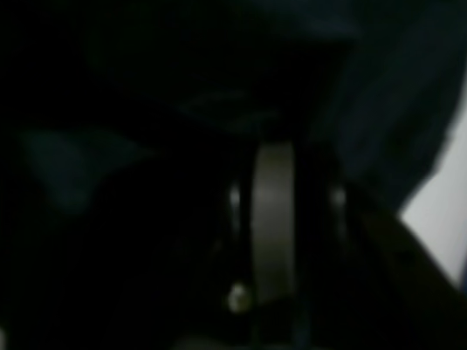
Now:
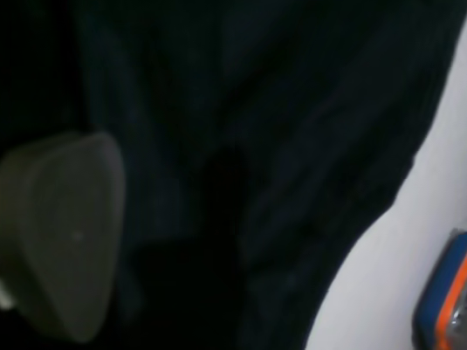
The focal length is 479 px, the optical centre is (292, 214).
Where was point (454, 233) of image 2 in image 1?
out of view
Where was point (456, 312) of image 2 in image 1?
out of view
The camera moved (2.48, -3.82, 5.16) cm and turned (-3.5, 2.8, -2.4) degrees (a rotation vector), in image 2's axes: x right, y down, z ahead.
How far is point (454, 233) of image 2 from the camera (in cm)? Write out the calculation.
Match in image 1: out of view, so can't triangulate
Estimated depth ≈ 41.4 cm
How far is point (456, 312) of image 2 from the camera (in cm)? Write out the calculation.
Match in image 1: out of view, so can't triangulate
Estimated depth ≈ 38.0 cm
